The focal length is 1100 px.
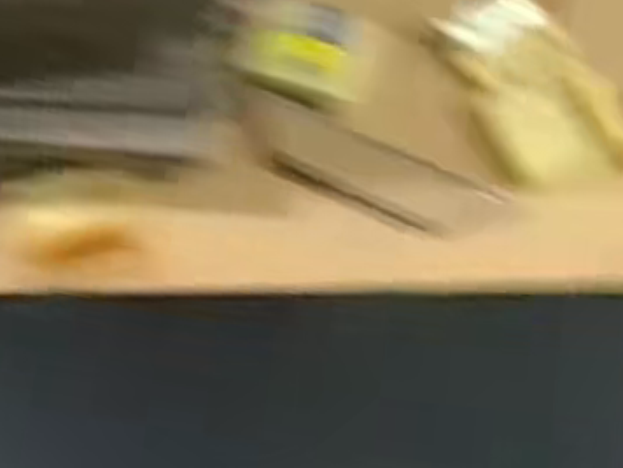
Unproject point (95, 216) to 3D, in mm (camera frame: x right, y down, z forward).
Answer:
(-134, -11, 680)

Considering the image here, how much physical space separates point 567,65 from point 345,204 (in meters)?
0.174

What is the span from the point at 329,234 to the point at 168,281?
10.9 cm

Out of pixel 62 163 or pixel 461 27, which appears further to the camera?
pixel 461 27

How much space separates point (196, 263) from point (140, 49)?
0.138 m

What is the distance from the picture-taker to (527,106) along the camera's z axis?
0.725m

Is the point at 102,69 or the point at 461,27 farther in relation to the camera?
the point at 461,27

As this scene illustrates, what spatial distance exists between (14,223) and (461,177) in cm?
28.3

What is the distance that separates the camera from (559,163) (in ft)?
2.327

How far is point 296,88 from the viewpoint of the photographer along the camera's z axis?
0.720 m

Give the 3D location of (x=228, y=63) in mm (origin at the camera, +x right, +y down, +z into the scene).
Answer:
(-53, -108, 704)

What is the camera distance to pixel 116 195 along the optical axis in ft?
2.243

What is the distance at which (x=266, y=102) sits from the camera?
71.2cm

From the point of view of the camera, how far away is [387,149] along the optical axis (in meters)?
0.722

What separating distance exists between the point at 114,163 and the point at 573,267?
0.296m

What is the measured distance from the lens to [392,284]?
2.361 ft

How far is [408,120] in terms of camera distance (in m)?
0.726

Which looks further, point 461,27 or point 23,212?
point 461,27

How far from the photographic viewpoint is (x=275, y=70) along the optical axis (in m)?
0.718

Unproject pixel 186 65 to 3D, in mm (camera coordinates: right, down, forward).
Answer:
(-78, -105, 690)

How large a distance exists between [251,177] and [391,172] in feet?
0.300
